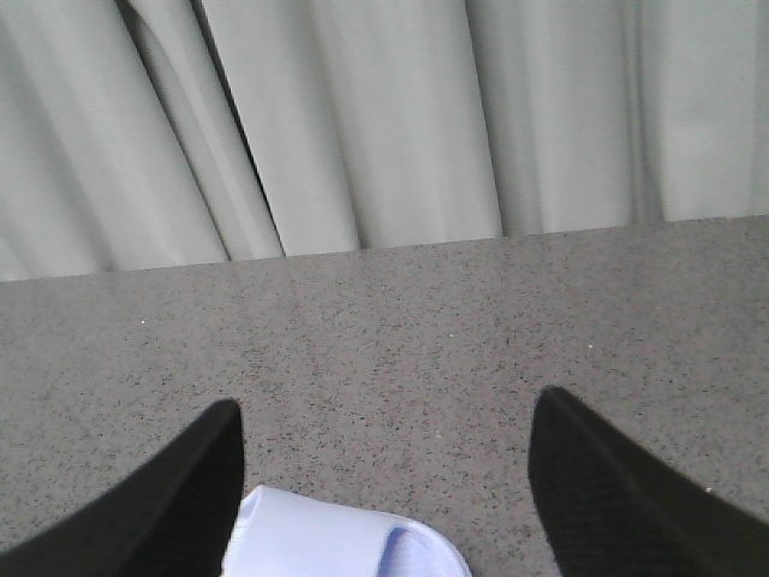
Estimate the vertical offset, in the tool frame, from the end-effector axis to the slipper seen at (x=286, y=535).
Down: 170 millimeters.

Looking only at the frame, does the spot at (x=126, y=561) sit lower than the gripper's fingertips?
Yes.

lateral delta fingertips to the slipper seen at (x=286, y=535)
Left: 53 millimeters.

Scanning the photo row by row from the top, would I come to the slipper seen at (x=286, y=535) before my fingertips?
No.

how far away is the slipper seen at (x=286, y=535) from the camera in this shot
316 millimeters.

